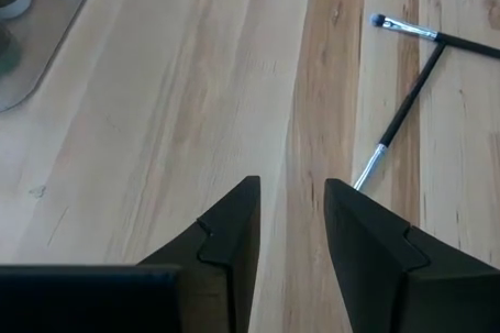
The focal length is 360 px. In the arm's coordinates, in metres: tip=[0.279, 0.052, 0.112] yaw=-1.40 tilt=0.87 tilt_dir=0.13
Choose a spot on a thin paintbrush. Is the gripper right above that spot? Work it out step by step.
Thin paintbrush: at (411, 97)
Where the gripper would land: (273, 263)
Gap right in the picture ≈ 0.096 m
Gap up in the picture ≈ 0.108 m
Picture right, in the arm's axes = (cos(yaw), sin(yaw)) = (cos(-1.40), sin(-1.40)) = (0.170, -0.985)
Picture up, in the arm's axes = (-sin(yaw), cos(yaw)) = (0.985, 0.170)
Move = gap right * picture right + gap up * picture up = 0.096 * (0.170, -0.985) + 0.108 * (0.985, 0.170) = (0.123, -0.076) m
New position = tip + move = (0.279, 0.052) + (0.123, -0.076) = (0.402, -0.024) m
Distance to move = sqrt(0.123^2 + (-0.076)^2) = 0.145 m
Lined up (within 0.02 m)? 0.145 >= 0.02, so no
